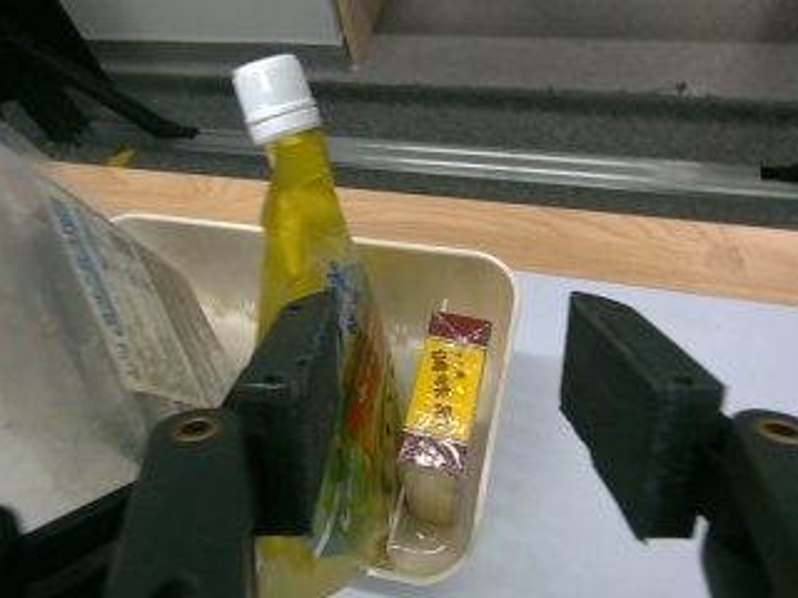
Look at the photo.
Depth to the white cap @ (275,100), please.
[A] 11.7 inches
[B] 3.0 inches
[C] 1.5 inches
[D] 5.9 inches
[D]
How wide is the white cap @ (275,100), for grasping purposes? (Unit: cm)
1.9 centimeters.
